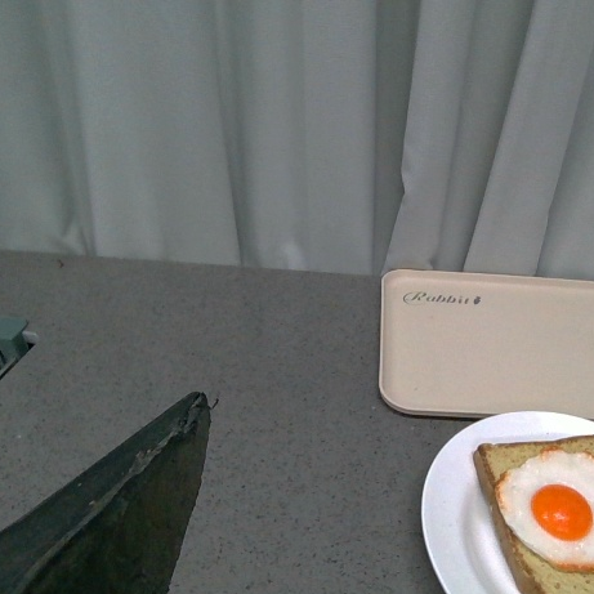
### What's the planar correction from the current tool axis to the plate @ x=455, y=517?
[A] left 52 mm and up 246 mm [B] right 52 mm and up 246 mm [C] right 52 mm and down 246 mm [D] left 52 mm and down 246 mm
[C]

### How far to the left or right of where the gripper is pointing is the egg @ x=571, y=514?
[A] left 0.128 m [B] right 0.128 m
[B]

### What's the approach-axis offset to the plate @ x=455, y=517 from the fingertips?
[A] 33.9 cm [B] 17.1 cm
[B]

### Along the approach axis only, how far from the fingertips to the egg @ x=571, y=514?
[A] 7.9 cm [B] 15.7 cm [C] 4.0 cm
[B]

